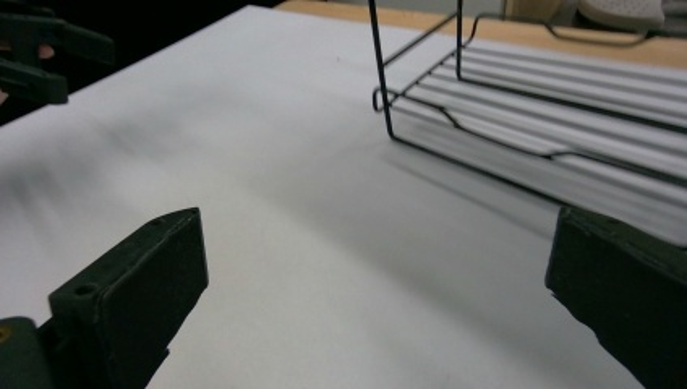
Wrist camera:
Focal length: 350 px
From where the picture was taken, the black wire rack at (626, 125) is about 25.5 centimetres away.
